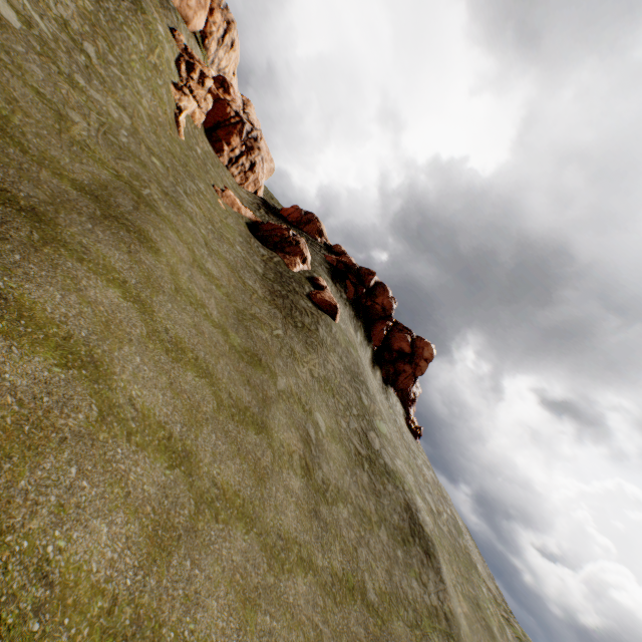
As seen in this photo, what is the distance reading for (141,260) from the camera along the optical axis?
1011cm

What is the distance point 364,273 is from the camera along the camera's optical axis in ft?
118

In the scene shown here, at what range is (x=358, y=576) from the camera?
12164mm

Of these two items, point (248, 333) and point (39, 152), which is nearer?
point (39, 152)

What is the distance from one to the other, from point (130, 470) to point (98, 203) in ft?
27.8

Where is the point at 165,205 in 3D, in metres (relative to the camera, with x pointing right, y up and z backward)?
(-7.08, 5.26, -14.56)

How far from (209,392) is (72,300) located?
4451mm

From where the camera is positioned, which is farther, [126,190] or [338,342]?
[338,342]

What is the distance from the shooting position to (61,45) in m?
14.0

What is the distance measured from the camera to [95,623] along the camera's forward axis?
4.39 metres

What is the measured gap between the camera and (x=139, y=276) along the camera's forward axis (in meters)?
9.58

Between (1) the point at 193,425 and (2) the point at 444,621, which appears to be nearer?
(1) the point at 193,425

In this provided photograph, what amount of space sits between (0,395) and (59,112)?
12.1m

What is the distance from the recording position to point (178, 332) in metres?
9.94

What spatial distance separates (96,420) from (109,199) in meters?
8.45

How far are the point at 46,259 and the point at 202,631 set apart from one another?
7907mm

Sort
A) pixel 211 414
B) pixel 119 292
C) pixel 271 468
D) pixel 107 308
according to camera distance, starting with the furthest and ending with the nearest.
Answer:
1. pixel 271 468
2. pixel 211 414
3. pixel 119 292
4. pixel 107 308

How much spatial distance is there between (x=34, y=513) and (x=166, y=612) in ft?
9.55

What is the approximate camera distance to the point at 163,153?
62.0ft

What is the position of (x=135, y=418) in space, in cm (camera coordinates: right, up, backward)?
(-383, -203, -665)

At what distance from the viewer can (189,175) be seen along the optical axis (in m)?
21.2

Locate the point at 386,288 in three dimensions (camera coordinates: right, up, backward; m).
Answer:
(7.45, 3.69, -36.38)

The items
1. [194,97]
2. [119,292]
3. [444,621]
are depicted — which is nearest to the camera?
[119,292]
